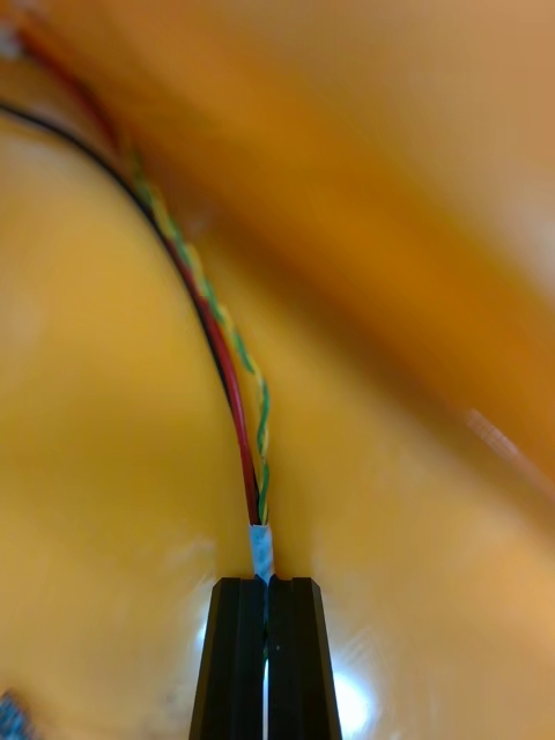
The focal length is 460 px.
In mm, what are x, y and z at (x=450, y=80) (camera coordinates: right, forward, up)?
(33, 82, 53)

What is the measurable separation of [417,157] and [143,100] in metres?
0.051

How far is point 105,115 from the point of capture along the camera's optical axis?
8.0cm

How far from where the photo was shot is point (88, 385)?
0.297 feet

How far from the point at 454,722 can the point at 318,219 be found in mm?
129

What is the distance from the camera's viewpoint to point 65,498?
0.096 metres

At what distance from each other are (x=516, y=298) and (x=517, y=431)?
0.029m

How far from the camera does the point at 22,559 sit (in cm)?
9.9

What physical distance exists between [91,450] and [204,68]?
0.076m

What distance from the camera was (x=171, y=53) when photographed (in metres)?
0.079

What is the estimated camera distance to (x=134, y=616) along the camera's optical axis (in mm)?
104

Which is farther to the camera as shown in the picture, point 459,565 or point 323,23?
point 459,565

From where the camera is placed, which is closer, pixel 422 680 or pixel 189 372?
pixel 189 372

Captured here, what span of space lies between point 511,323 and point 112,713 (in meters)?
0.131

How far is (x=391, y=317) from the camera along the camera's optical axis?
0.091 m

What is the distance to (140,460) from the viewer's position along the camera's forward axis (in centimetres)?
9.5

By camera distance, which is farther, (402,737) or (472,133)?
(402,737)

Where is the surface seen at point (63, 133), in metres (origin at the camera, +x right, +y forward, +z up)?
(-0.036, 0.080, 0.042)

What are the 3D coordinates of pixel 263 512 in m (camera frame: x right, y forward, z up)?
(-0.001, 0.099, -0.031)

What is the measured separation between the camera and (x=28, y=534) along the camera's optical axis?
0.098 m

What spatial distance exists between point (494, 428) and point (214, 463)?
60 millimetres
